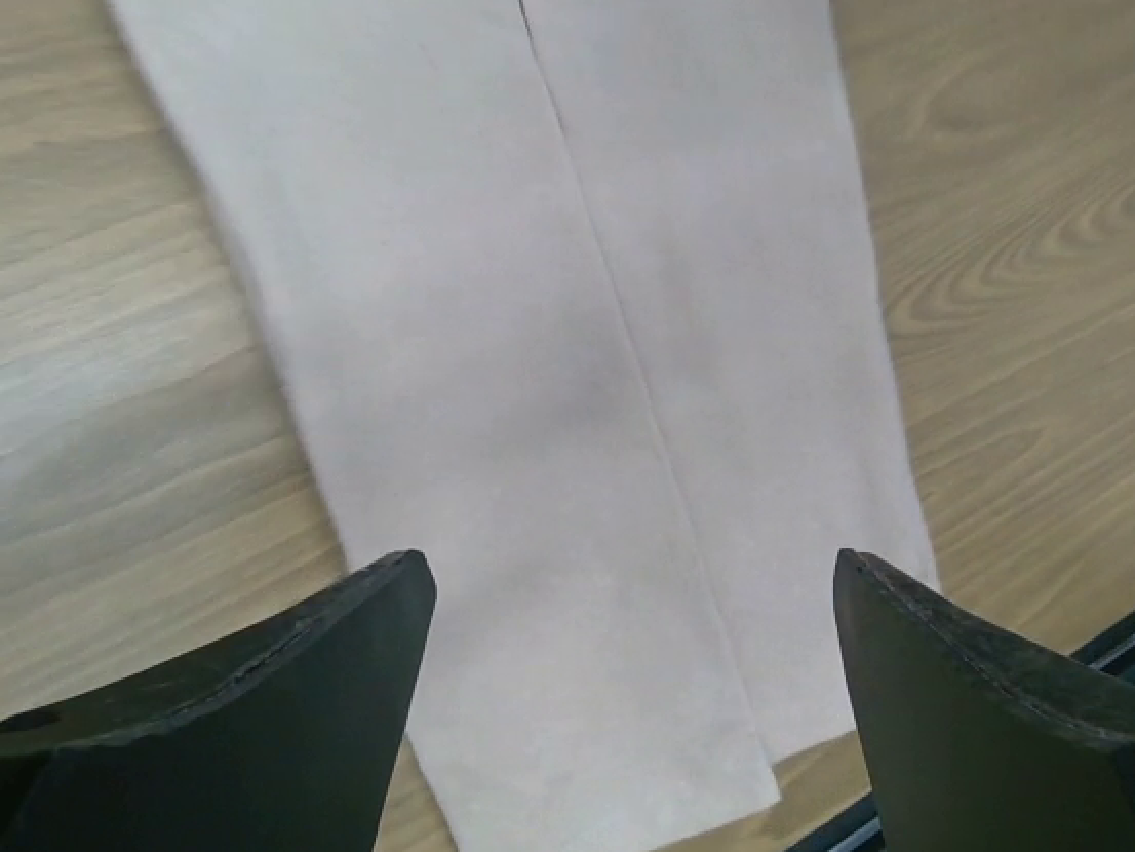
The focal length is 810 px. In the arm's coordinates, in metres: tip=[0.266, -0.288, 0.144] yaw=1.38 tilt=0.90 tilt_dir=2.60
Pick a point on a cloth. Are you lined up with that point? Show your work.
Cloth: at (567, 313)
Spot straight below the gripper: (495, 506)
Gap right in the picture ≈ 0.025 m
Gap up in the picture ≈ 0.065 m
Picture right, in the arm's axes = (cos(yaw), sin(yaw)) = (cos(1.38), sin(1.38)) = (0.190, 0.982)
Picture up, in the arm's axes = (-sin(yaw), cos(yaw)) = (-0.982, 0.190)
Move = gap right * picture right + gap up * picture up = 0.025 * (0.190, 0.982) + 0.065 * (-0.982, 0.190) = (-0.059, 0.037) m
Goal = tip + move = (0.266, -0.288) + (-0.059, 0.037) = (0.207, -0.251) m
Length of the move = sqrt((-0.059)^2 + 0.037^2) = 0.070 m
Lined up (within 0.02 m)? 0.070 >= 0.02, so no
